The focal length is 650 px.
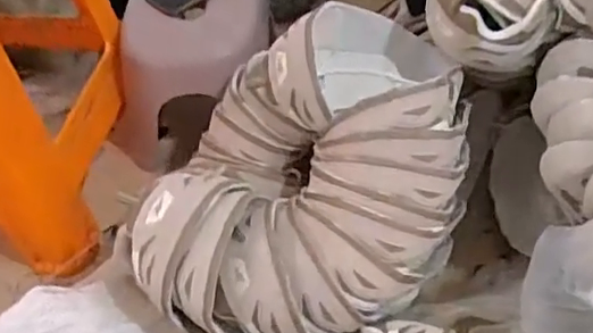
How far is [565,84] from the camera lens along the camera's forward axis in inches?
27.02

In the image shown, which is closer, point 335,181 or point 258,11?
point 335,181

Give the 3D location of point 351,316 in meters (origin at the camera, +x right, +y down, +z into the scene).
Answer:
(0.056, 0.153, 0.662)

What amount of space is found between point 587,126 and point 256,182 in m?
0.375

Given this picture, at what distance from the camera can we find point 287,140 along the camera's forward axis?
0.784 m

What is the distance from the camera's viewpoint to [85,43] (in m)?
1.123

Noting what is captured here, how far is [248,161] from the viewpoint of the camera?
2.611 feet

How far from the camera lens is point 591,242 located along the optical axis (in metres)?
0.591

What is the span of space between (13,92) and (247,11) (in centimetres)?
38.4

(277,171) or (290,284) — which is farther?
(277,171)

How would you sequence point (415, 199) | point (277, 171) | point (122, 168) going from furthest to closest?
point (122, 168) > point (277, 171) > point (415, 199)

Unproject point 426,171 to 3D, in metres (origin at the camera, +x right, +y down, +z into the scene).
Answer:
(0.132, 0.005, 0.663)

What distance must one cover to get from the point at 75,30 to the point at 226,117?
0.426 metres

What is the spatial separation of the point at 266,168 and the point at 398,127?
0.191 meters

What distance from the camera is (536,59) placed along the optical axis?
30.89 inches

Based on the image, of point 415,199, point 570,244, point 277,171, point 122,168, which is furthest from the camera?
point 122,168

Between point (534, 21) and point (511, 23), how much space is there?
0.081ft

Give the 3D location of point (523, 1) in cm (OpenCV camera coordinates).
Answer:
(24.7, -18.0, 71.3)

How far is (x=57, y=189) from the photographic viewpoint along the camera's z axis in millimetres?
818

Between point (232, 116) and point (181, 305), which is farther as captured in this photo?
point (232, 116)

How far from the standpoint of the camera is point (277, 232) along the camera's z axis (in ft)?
2.207

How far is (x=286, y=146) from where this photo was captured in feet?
2.579

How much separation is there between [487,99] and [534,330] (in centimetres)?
42.0
